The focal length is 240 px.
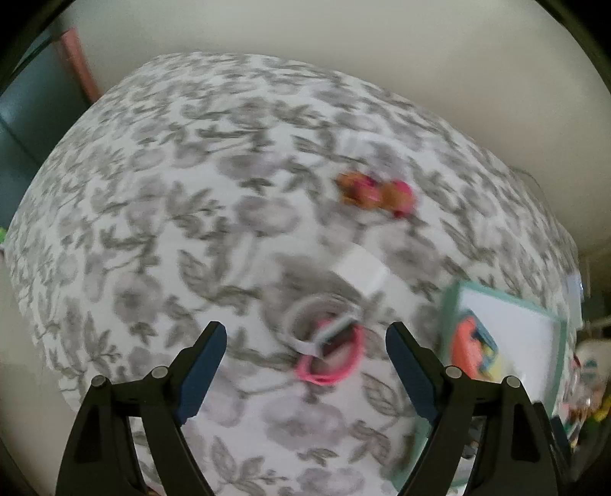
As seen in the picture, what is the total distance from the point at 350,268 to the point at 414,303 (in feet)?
0.279

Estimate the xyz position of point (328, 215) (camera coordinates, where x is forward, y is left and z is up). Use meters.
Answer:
(0.237, -0.025, 0.048)

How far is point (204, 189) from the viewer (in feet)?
0.786

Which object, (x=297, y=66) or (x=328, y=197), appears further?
(x=297, y=66)

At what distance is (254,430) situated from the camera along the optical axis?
171mm

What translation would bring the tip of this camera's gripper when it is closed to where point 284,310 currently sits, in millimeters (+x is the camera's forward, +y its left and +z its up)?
(77, 18, -9)

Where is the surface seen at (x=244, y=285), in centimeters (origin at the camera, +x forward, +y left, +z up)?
(21.1, 5.5, -2.2)

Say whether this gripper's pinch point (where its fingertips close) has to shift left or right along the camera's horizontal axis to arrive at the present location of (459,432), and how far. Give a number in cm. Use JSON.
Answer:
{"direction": "right", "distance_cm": 4.3}

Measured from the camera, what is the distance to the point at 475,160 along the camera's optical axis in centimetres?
28.8

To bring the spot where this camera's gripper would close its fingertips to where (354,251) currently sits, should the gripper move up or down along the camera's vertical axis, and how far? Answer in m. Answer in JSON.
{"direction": "up", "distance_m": 0.044}

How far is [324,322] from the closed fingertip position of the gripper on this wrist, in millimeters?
67

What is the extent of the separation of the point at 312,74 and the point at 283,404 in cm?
48.8

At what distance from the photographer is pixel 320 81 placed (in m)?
0.318

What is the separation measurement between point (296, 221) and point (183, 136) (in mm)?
216

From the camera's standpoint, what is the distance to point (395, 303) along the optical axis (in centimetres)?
21.4

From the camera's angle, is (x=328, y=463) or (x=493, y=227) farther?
(x=493, y=227)

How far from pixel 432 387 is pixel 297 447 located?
17.4 centimetres

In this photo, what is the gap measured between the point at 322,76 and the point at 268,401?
484mm

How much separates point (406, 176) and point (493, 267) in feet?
0.543

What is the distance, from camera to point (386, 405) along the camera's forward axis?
0.184m

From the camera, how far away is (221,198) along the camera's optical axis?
23.7 centimetres

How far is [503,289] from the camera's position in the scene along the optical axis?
8.84 inches

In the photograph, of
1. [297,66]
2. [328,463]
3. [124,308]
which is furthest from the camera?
[297,66]

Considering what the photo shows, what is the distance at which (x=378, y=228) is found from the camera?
0.774 feet

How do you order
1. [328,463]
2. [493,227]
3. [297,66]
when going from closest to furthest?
[328,463], [493,227], [297,66]

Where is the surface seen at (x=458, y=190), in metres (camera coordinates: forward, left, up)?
(0.262, -0.213, 0.098)

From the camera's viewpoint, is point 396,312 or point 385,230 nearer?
point 396,312
